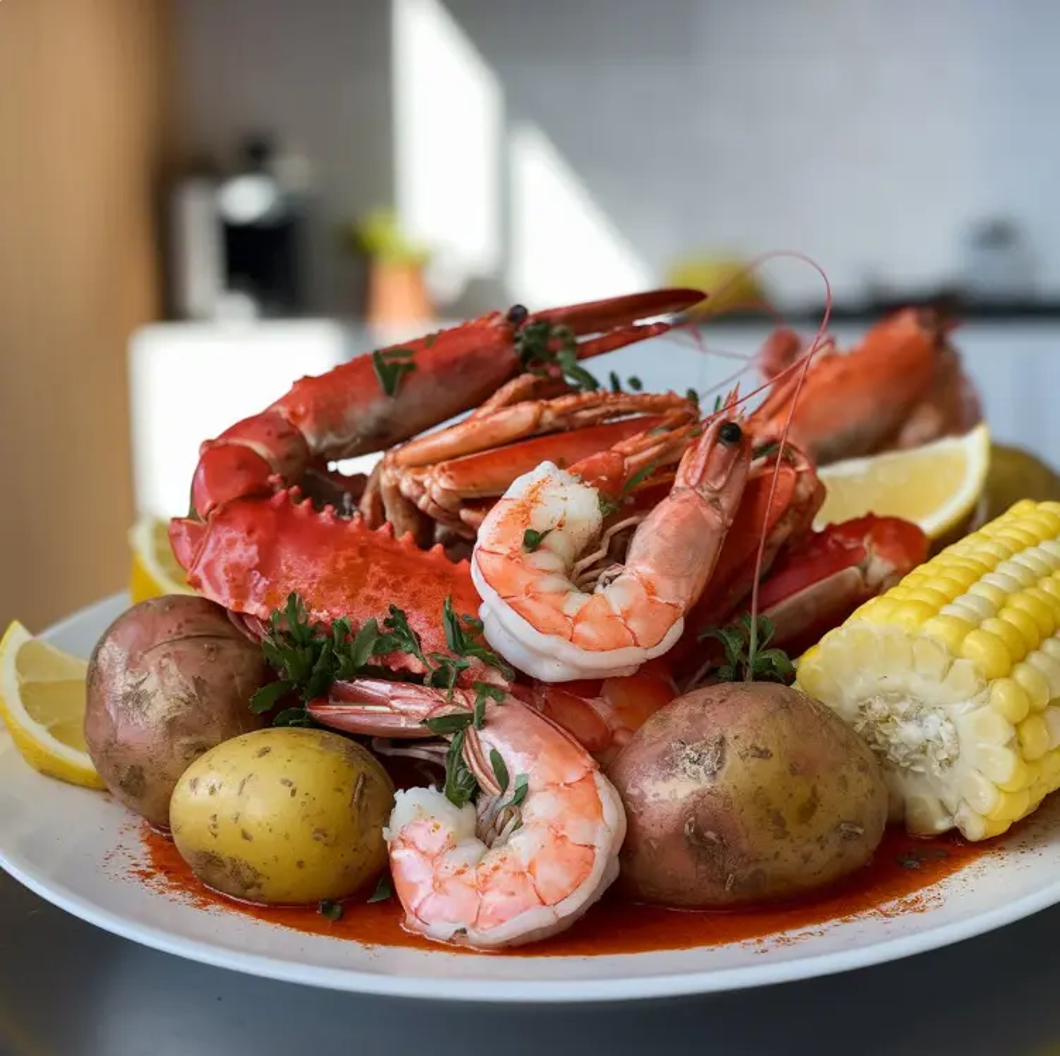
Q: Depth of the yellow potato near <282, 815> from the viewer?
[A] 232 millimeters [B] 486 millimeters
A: [B]
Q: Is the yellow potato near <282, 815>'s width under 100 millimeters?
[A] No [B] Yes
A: [B]
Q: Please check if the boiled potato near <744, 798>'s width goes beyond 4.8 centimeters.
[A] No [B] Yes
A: [B]
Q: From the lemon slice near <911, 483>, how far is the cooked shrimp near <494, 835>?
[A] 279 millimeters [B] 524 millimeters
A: [A]
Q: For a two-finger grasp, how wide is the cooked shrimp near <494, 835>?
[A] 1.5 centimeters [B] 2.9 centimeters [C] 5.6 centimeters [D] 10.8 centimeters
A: [C]
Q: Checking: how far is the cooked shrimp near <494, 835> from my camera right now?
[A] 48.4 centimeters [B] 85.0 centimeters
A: [A]
